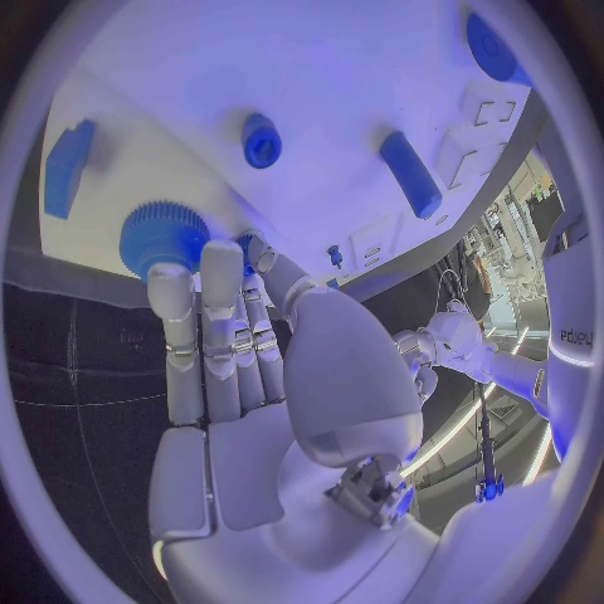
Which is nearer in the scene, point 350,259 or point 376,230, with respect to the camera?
point 376,230

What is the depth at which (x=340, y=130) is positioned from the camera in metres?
0.06

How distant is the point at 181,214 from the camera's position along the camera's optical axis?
78 mm

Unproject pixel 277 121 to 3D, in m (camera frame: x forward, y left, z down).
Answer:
(0.051, 0.007, -0.055)

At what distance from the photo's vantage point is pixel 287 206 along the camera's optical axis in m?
0.10

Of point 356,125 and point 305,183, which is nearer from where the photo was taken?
point 356,125

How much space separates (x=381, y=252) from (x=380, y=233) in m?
0.06

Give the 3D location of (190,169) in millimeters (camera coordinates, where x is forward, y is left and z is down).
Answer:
(64, 52, -52)

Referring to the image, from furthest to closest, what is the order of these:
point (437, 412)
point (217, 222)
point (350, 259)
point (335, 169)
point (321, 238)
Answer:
1. point (437, 412)
2. point (350, 259)
3. point (321, 238)
4. point (217, 222)
5. point (335, 169)

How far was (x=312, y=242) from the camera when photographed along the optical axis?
165 millimetres

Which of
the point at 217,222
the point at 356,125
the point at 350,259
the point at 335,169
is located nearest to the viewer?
the point at 356,125

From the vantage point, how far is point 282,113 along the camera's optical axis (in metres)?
0.05

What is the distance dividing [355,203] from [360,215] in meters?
0.04

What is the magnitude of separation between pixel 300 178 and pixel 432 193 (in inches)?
2.57

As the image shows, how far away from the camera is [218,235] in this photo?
0.11 m

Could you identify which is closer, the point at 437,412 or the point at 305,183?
the point at 305,183

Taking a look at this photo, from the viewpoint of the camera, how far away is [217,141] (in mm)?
49

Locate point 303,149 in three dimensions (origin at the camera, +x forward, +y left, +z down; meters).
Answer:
(0.065, -0.003, -0.055)

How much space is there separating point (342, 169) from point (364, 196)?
0.120ft

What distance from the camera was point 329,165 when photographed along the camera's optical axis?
76mm

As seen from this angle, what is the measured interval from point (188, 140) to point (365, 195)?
0.11 meters

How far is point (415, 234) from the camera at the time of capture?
0.716ft
